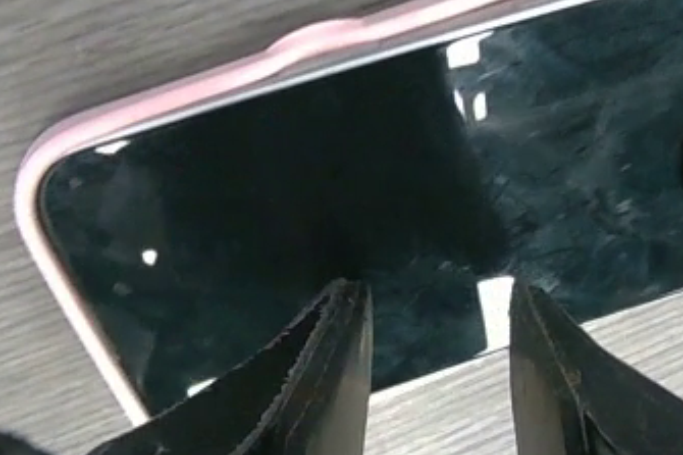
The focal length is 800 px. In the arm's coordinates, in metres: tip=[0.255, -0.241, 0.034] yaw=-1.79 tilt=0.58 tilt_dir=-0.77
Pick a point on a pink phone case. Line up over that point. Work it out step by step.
Pink phone case: pixel (107, 123)
Spot straight below the gripper: (421, 275)
Error right in the picture ≈ -0.052 m
Error up in the picture ≈ 0.037 m
Picture right, in the arm's axes = (cos(yaw), sin(yaw)) = (cos(-1.79), sin(-1.79)) = (-0.217, -0.976)
Picture up, in the arm's axes = (-sin(yaw), cos(yaw)) = (0.976, -0.217)
Move = error right * picture right + error up * picture up = -0.052 * (-0.217, -0.976) + 0.037 * (0.976, -0.217) = (0.047, 0.043) m
New position = tip + move = (0.255, -0.241) + (0.047, 0.043) = (0.302, -0.198) m
Distance to move = sqrt(0.047^2 + 0.043^2) = 0.064 m
Already lined up (within 0.02 m)? 0.064 >= 0.02, so no
